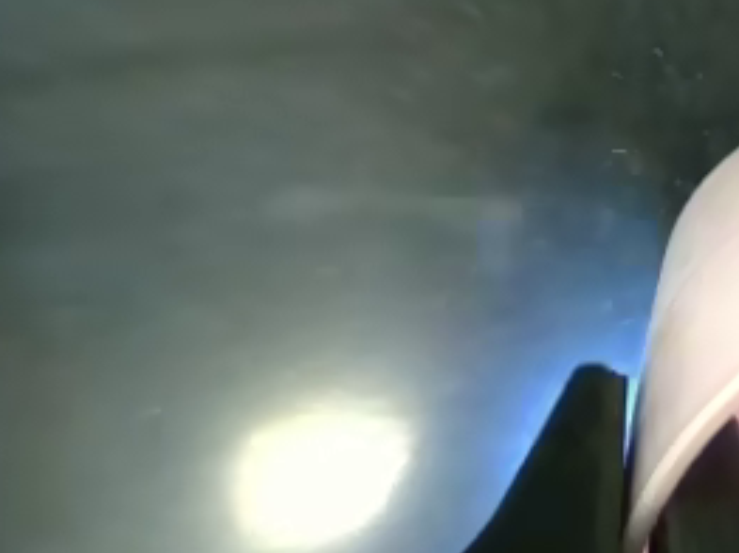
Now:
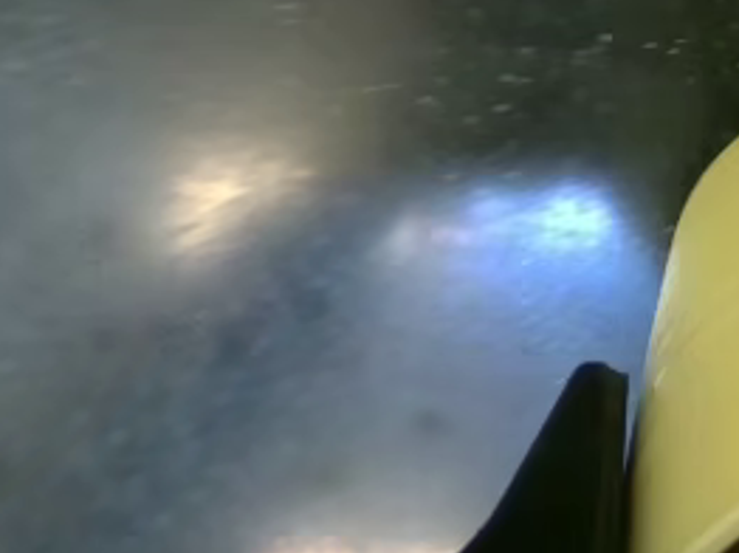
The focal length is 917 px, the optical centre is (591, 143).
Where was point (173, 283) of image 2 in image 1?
out of view
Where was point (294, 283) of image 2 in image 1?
out of view
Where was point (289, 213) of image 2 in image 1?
out of view
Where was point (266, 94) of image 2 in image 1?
out of view
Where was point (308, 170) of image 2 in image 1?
out of view
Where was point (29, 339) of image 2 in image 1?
out of view
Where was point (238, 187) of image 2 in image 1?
out of view
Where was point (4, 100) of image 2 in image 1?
out of view
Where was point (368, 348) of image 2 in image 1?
out of view
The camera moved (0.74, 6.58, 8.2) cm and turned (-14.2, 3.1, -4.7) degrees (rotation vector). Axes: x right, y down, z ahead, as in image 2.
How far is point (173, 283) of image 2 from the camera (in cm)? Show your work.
Match in image 1: out of view, so can't triangulate
Depth ≈ 13.6 cm
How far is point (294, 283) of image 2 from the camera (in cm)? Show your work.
Match in image 1: out of view, so can't triangulate
Depth ≈ 13.8 cm
